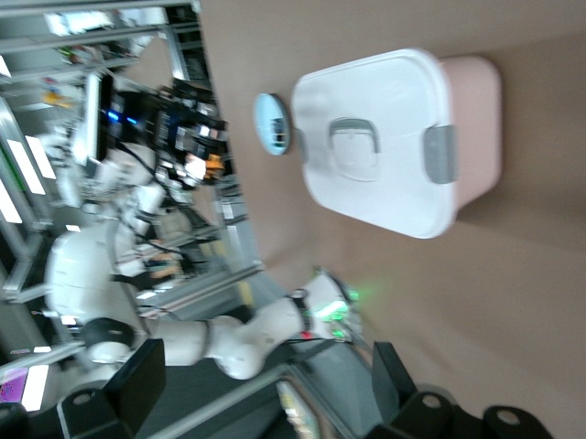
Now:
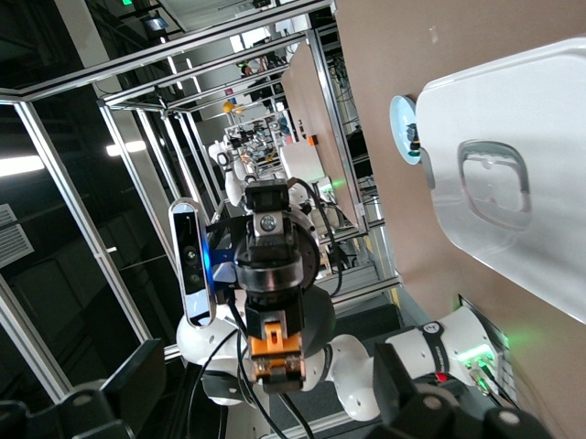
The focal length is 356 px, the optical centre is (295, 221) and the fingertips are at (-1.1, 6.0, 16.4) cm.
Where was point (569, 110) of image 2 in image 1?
[401, 93]
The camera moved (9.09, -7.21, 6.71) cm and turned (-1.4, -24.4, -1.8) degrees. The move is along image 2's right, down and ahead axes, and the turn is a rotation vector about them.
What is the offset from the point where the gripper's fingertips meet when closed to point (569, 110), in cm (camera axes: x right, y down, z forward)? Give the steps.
In image 1: (401, 93)
Lens distortion: small
Corrected for the turn = (401, 93) rotated by (1.4, 24.4, 1.8) degrees = (613, 53)
Shift in y = 53 - 110 = -57 px
Pixels from centre = 53 - 221 = -168 px
Depth = (focal length × move down - pixels from centre × move ahead) / shift = (356 × (-7.21) - (-168) × 6.71) / (-57) = (-2566.76 - (-1127.28)) / (-57) = -1439.48 / (-57) = 25.3 cm
Right of the camera ≈ 19.7 cm
Down from the camera ≈ -8.0 cm
Offset = (right, down, depth) - fingertips = (19.7, -8.0, 25.3) - (-1.1, 6.0, 16.4) = (20.8, -14.0, 8.9) cm
If I closed now, would that point be between the fingertips? no
